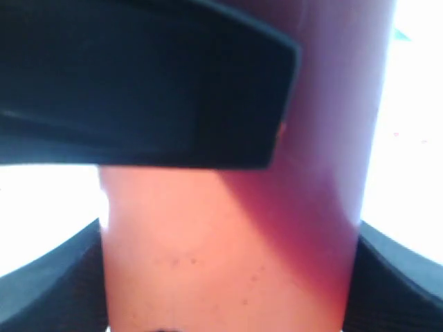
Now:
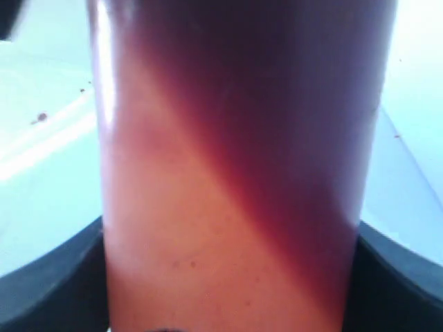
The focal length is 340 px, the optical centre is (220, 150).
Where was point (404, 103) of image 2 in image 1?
out of view
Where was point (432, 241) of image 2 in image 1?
out of view
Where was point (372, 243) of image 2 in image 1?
on the gripper
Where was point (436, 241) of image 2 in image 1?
out of view
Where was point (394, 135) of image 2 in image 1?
out of view
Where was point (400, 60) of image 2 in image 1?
out of view
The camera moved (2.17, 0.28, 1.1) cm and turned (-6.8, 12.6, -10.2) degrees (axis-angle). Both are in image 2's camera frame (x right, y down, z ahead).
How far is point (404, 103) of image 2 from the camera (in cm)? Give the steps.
Same point in image 1: out of view, so can't triangulate
Estimated depth: about 37.7 cm
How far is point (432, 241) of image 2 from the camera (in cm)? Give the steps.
Same point in image 1: out of view, so can't triangulate
Estimated depth: about 36.8 cm
